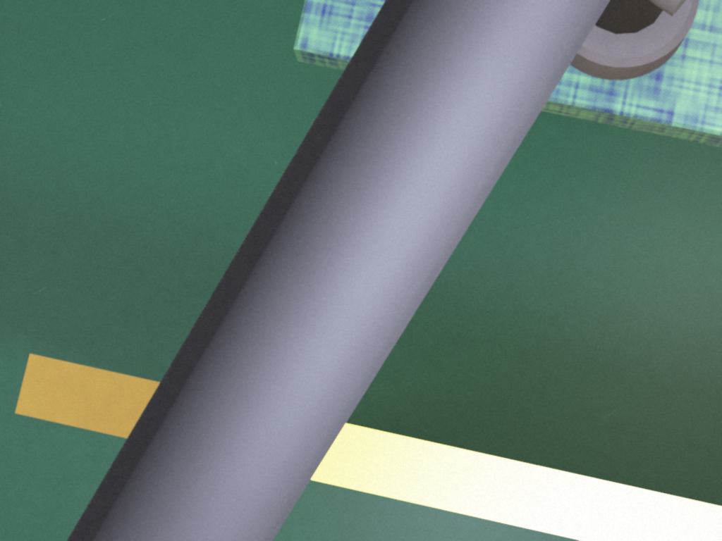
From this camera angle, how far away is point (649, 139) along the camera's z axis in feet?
5.059

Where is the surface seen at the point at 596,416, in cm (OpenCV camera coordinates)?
(23.8, 14.7, 150.8)

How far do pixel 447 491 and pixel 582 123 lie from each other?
111.0 centimetres

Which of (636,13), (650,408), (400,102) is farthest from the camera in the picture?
(650,408)

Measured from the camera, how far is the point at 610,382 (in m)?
1.512

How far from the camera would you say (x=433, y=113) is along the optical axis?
0.363 meters

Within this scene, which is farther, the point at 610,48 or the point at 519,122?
the point at 610,48

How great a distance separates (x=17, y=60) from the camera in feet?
5.199

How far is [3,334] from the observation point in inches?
60.91

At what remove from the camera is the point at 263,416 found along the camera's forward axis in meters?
0.381

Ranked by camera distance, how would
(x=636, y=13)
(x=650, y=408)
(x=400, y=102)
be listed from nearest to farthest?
(x=400, y=102) < (x=636, y=13) < (x=650, y=408)

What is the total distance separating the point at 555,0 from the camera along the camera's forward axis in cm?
35.8

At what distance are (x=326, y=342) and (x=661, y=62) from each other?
496 mm

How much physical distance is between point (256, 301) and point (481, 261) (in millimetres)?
1165

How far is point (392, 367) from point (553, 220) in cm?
22.3

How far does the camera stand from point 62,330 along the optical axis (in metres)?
1.545

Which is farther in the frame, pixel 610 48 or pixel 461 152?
pixel 610 48

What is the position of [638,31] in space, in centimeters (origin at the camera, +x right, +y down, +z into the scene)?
(14.9, -12.9, 80.5)

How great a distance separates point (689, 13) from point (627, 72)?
0.147 feet

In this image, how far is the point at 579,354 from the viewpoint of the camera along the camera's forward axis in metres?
1.517

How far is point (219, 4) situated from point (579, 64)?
0.821 metres

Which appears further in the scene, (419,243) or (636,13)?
(636,13)

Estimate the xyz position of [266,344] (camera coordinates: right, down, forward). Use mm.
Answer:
(-24, 19, 378)
